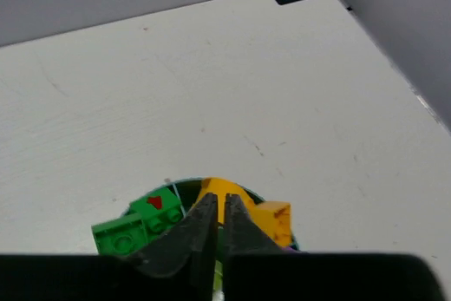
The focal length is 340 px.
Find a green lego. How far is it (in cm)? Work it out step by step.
Position in the image: (120, 237)
Opposite edges: (96, 244), (144, 229)
Span in pixels = √((144 - 96)² + (244 - 229)²) = 50 px
Actual span ≈ 3.1 cm
Depth = focal length × actual span / span in pixels = 340 × 3.1 / 50 = 21.1 cm
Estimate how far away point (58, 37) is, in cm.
39.1
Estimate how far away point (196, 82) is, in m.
0.413
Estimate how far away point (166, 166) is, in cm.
35.9
